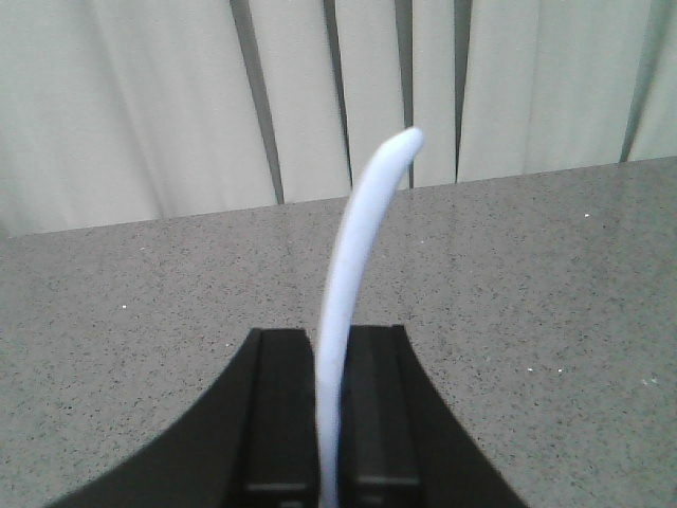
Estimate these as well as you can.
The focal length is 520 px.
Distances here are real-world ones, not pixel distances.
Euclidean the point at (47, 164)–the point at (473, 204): 21.2 in
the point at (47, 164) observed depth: 26.1 in
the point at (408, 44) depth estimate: 23.8 in
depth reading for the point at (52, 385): 19.2 in
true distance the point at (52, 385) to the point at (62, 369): 0.7 in
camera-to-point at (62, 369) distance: 19.8 in
